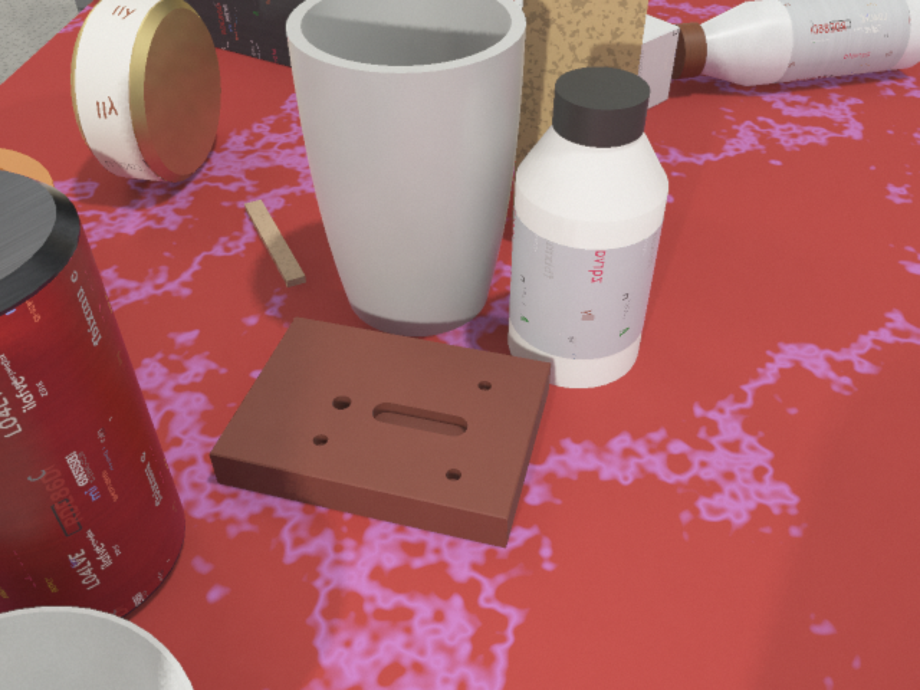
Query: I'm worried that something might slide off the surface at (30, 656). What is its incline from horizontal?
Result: 62°
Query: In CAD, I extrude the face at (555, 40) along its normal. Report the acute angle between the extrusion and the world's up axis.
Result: 90°
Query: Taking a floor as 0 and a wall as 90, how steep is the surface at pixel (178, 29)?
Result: 90°
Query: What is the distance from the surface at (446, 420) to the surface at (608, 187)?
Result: 9.5 cm
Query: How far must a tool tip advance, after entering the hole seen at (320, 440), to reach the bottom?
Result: 0.5 cm
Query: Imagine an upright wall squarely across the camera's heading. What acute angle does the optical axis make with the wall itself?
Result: 48°
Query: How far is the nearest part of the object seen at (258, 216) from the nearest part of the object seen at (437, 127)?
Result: 1.8 cm
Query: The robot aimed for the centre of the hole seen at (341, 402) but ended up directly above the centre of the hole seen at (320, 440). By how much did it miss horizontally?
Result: 1.8 cm
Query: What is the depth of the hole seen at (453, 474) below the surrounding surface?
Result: 0.5 cm
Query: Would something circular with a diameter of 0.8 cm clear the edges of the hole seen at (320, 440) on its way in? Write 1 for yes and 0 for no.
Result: 0
